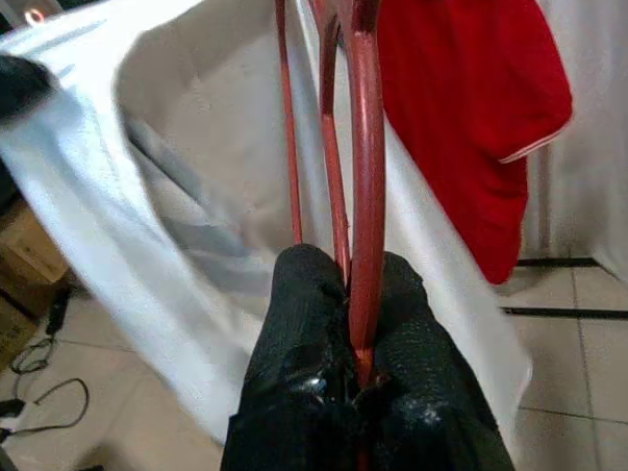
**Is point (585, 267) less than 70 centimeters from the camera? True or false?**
False

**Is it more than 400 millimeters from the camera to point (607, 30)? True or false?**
True

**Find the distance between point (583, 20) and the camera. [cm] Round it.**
It's roughly 62 centimeters from the lens.

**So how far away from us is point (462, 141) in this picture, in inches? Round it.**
The camera is 26 inches from point (462, 141).

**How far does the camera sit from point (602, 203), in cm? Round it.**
Approximately 80 centimeters.

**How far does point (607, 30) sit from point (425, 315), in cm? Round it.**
approx 74 centimeters

